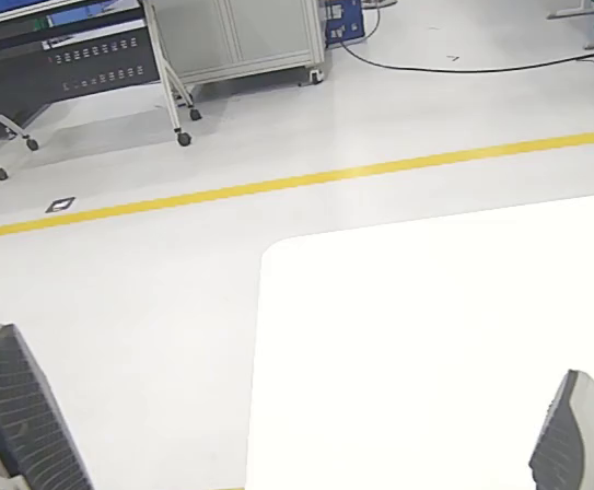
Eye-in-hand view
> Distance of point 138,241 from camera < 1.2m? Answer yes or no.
no
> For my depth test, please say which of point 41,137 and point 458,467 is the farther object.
point 41,137
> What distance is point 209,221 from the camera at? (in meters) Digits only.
2.1
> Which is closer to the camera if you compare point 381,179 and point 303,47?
point 381,179
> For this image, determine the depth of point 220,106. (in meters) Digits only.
3.2
